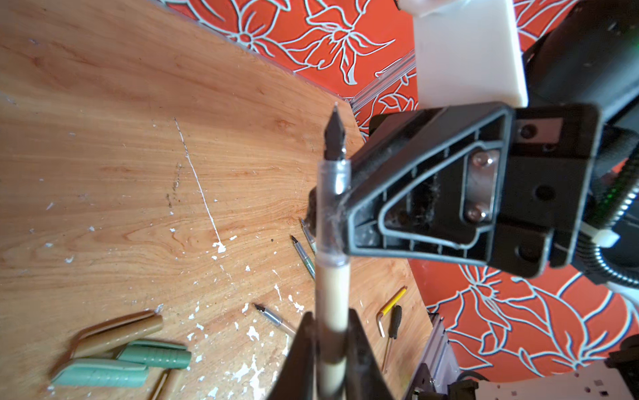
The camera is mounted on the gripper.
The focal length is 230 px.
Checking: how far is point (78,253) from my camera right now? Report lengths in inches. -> 8.1 inches
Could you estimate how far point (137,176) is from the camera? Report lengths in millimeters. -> 255 millimeters
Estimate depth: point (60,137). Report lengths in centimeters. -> 22.1 centimeters
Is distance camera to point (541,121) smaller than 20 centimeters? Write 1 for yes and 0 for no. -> 1
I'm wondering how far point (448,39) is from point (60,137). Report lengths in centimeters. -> 32.9 centimeters
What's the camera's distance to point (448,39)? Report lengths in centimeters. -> 10.4 centimeters
